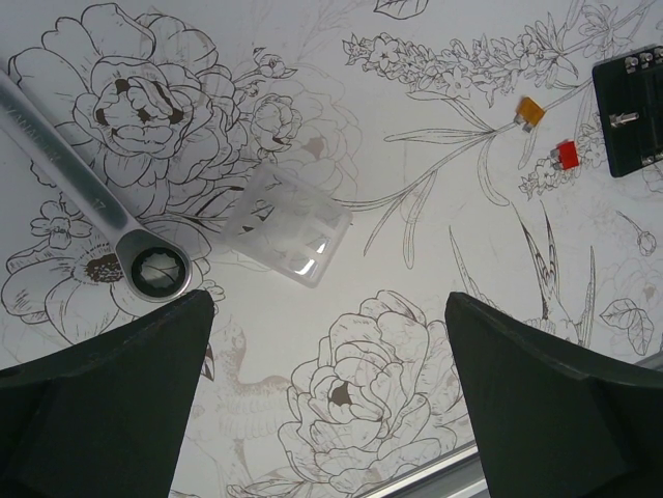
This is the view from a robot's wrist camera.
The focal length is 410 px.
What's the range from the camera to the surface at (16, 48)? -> approx. 19.0 cm
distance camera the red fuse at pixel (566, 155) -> approx. 29.3 cm
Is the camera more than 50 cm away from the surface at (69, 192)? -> no
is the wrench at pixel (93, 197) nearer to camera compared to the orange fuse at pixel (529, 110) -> yes
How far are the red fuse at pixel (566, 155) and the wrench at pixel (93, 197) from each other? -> approx. 30.7 cm
